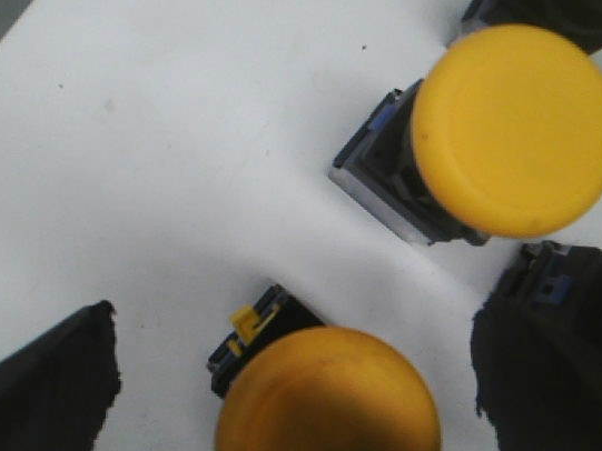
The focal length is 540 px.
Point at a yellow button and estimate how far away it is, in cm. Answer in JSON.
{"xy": [327, 424], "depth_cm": 9.0}
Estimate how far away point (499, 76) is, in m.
0.10
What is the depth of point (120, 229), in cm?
16.0
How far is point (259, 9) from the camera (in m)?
0.17
